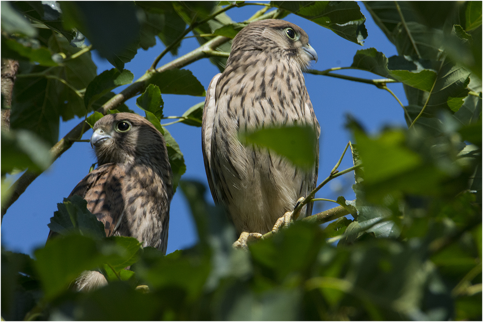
Determine whether the bird perched on branch at (258, 106) is narrower than 50 mm.
=> No
At what distance from the camera does the bird perched on branch at (258, 106) appear?
=> 559 mm
